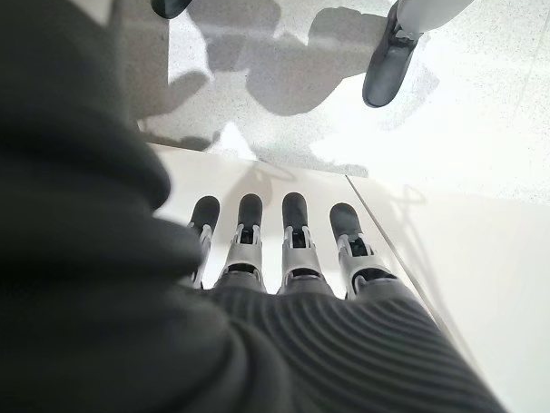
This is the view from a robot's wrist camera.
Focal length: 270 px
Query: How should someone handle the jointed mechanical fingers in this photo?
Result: Gently, without forcing the joints
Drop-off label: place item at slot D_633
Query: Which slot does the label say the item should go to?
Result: D_633
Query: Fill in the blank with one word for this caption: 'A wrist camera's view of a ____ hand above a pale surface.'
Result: Robotic
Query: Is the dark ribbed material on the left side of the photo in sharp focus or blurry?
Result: Blurry
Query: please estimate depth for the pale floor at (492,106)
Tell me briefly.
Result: 21.4 in.
